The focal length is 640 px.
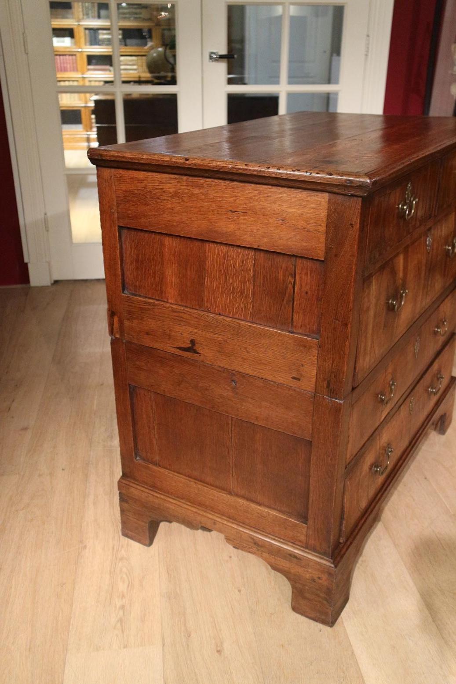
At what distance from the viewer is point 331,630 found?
1378 mm

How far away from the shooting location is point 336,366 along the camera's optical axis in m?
1.15

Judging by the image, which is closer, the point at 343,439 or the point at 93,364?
the point at 343,439

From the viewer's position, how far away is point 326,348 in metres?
1.15

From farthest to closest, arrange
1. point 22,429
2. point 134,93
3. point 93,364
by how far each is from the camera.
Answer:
point 134,93 > point 93,364 > point 22,429

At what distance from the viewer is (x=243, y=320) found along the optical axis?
1.24m

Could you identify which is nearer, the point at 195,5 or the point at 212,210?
the point at 212,210

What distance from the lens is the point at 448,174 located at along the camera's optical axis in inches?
58.8

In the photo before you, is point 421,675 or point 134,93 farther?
point 134,93

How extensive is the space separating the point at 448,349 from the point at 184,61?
79.3 inches

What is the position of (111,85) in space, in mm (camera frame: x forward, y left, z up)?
(3139, 573, 1259)

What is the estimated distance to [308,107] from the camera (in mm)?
3289

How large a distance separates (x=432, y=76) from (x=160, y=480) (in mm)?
2775

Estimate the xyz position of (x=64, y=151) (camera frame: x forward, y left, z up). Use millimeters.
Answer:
(3227, 825, 963)

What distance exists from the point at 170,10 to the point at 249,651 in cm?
283

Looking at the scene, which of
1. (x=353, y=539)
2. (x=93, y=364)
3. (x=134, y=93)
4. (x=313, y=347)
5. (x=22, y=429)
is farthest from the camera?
(x=134, y=93)

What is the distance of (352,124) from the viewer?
1.67m

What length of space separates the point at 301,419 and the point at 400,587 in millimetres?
560

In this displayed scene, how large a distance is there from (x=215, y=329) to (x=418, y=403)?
0.74 metres

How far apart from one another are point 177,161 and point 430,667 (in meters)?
1.12

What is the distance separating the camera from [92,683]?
4.11 feet

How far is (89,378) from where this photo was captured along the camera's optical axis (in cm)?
247

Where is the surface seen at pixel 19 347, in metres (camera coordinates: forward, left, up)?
(2.72, 0.89, -0.02)
